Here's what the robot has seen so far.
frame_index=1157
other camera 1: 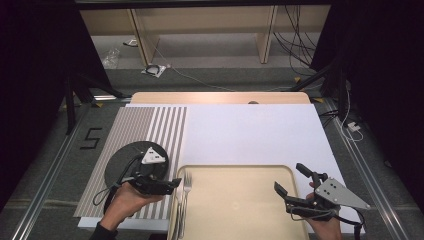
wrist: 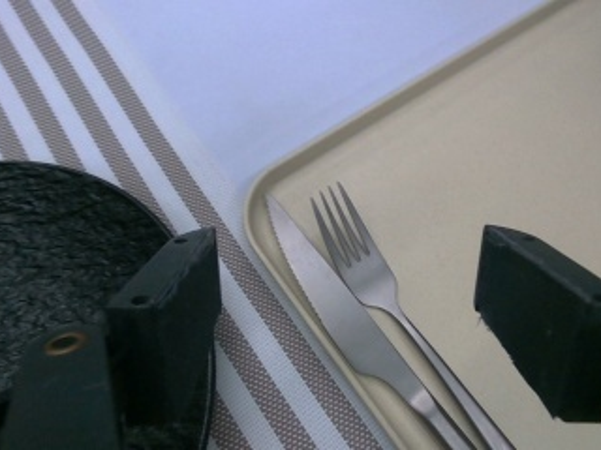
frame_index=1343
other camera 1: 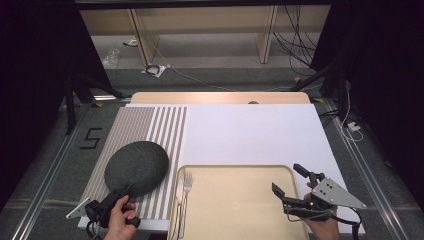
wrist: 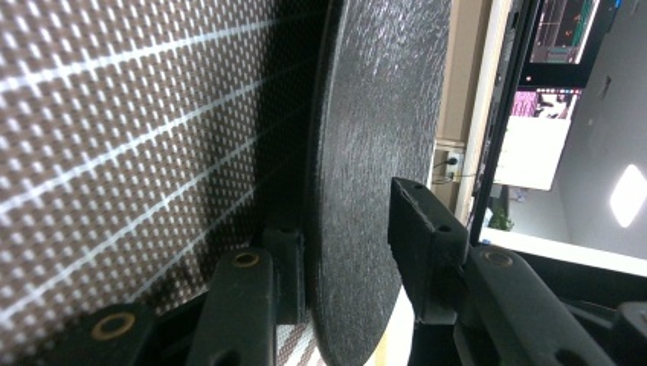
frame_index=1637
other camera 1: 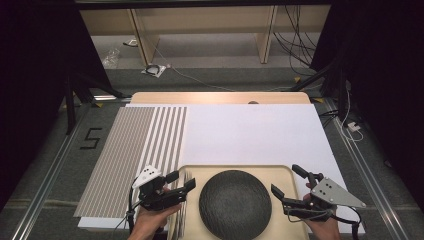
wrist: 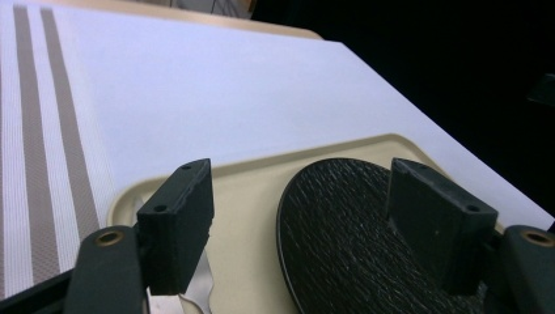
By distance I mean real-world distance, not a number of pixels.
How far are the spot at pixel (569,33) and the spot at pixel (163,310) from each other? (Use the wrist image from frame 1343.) 2.097 metres
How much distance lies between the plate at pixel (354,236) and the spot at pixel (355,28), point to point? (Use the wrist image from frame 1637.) 1.117 metres
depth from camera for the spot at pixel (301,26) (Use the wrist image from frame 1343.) 0.095 metres, roughly.
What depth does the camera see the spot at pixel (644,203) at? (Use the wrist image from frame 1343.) Depth: 3.247 metres.
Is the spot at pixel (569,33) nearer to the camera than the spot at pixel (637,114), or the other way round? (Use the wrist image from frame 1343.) the spot at pixel (569,33)
